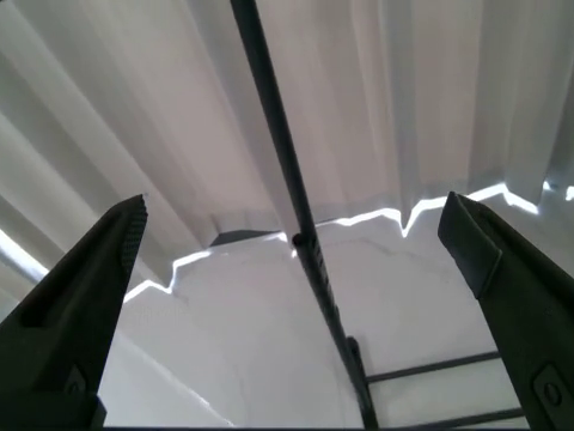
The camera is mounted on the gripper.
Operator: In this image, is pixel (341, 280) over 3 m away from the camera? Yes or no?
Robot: No
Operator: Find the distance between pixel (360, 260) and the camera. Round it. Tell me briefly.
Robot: Looking through the camera, pixel (360, 260) is about 1.4 m away.
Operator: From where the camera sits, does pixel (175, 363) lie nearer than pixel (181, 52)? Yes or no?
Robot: No
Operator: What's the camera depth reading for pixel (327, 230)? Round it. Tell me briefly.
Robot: The estimated depth of pixel (327, 230) from the camera is 1.6 m.
